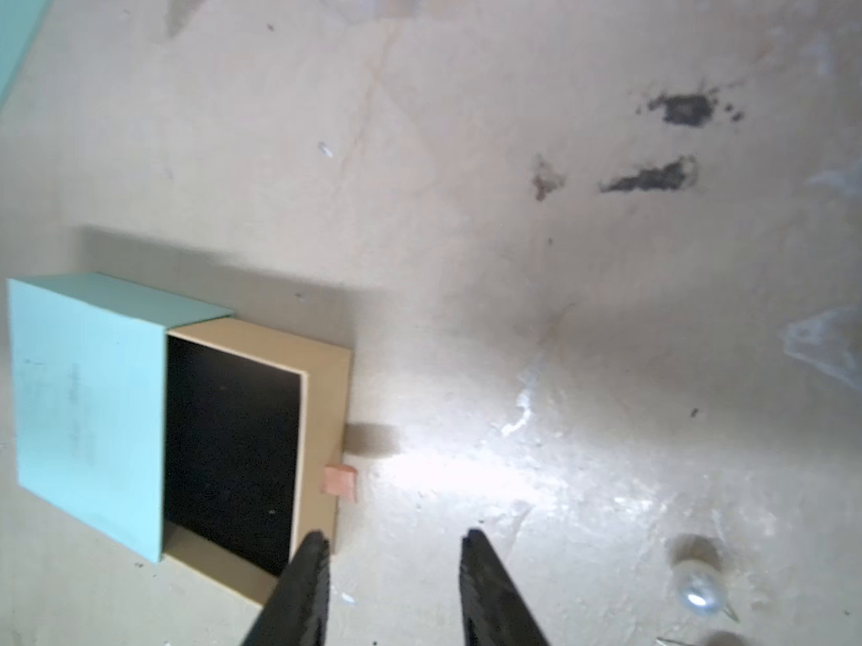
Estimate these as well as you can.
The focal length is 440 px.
How far do I need to slide sideways to line up with the box near (181,409)? Give it in m. Roughly is fine.

0.08 metres left

How far ahead of the fingertips, in the direction they point, is the box near (181,409)? Give it in m. Roughly is fine.

0.08 metres

